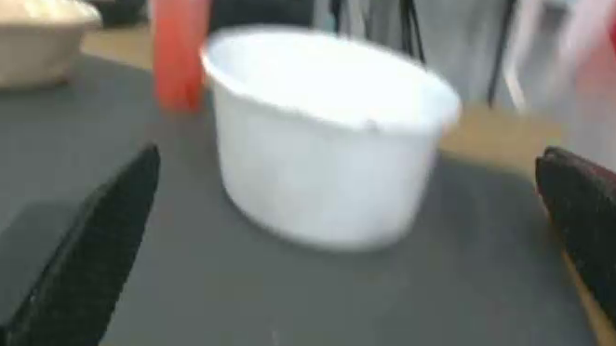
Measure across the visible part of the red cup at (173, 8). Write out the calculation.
Real size ≈ 6.6 cm
Opposite edges: (151, 8), (209, 8)
Apparent size = 209 − 151 = 58 px
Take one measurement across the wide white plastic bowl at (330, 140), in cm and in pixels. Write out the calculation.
Real size ≈ 18.5 cm
Opposite edges: (213, 90), (426, 182)
Apparent size = √((426 − 213)² + (182 − 90)²) = 232 px
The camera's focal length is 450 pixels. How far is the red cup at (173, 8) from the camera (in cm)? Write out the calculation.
Depth = focal length × real size ÷ apparent size = 450 × 6.6 ÷ 58 = 51.2 cm
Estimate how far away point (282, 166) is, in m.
0.342
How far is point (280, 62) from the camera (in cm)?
51.2
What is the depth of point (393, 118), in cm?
49.5
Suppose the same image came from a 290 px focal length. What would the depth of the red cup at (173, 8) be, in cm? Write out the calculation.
Depth = focal length × real size ÷ apparent size = 290 × 6.6 ÷ 58 = 33.0 cm
